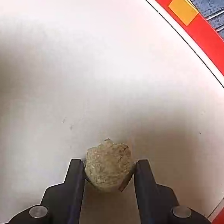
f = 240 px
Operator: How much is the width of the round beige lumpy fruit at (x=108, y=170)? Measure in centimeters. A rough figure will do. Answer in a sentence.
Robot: The round beige lumpy fruit at (x=108, y=170) measures 2 centimeters across.
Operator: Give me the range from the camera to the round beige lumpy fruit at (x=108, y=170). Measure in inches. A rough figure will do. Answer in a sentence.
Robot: Seen from the camera, the round beige lumpy fruit at (x=108, y=170) lies at a depth of 4 inches.
